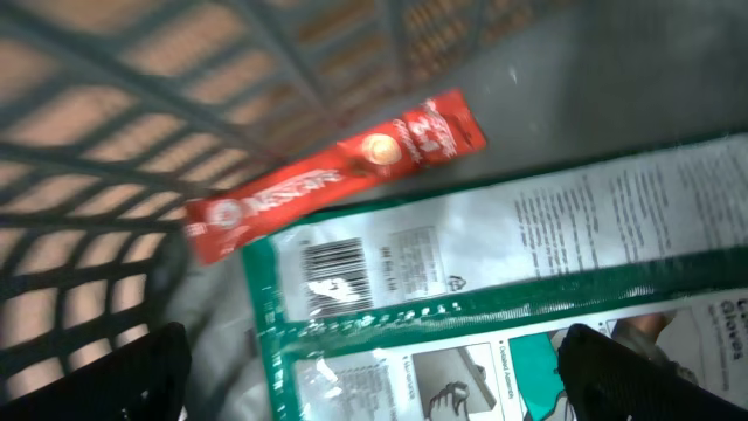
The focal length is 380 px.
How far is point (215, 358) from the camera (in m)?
0.211
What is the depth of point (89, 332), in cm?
17.2
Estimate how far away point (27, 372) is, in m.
0.146
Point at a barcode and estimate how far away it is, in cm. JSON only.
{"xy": [339, 291], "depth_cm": 19.6}
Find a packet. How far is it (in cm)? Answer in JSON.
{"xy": [418, 140], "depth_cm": 19.9}
